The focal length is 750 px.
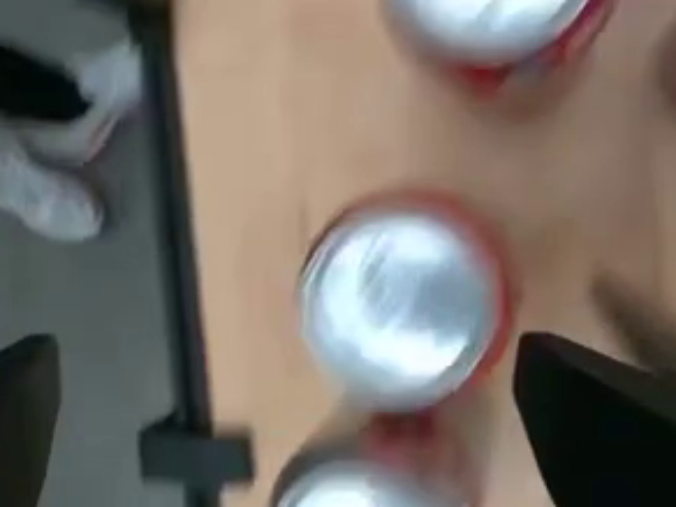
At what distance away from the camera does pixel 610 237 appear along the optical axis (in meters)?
0.316

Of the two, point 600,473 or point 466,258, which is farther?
point 466,258

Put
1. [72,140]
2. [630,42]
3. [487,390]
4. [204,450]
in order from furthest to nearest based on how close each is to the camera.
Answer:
[72,140]
[204,450]
[487,390]
[630,42]

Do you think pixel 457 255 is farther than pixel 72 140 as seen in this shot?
No

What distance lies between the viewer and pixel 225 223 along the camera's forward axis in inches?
13.91

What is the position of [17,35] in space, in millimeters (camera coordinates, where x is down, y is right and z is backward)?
(-401, -588, -1295)

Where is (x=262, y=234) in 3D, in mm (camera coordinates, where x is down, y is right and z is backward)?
(-9, -36, -349)

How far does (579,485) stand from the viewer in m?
0.097

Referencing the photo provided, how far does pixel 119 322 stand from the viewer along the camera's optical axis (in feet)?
4.247

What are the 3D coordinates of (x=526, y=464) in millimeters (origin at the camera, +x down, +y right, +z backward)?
(88, 77, -330)

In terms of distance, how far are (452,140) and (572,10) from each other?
0.129m

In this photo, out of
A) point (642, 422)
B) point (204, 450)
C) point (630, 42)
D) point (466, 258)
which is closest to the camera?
point (642, 422)

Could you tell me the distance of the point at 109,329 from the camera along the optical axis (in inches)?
51.23

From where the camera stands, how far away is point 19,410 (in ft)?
0.279

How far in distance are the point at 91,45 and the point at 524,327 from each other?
3.748ft

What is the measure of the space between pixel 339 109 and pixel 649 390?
0.262 m

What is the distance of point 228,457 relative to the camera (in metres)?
0.353

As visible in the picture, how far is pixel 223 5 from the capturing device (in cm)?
34.6

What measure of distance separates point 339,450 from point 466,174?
14.1cm

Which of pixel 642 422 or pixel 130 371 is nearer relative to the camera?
pixel 642 422

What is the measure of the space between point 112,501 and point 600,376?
138.9 cm

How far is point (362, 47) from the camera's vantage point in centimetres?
33.3

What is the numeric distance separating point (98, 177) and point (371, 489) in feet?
3.835
